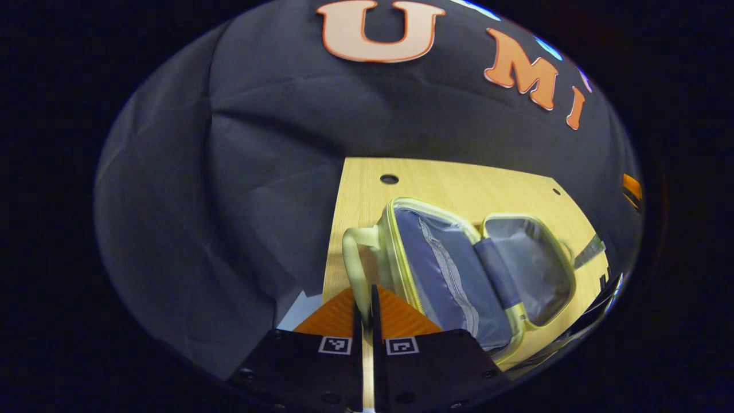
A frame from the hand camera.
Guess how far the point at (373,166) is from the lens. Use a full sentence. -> From the look of it, the point at (373,166) is 56.5 centimeters from the camera.
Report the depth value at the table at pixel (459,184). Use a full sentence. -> The depth of the table at pixel (459,184) is 51.6 centimeters.
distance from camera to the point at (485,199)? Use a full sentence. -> The point at (485,199) lies at roughly 47.1 centimeters from the camera.
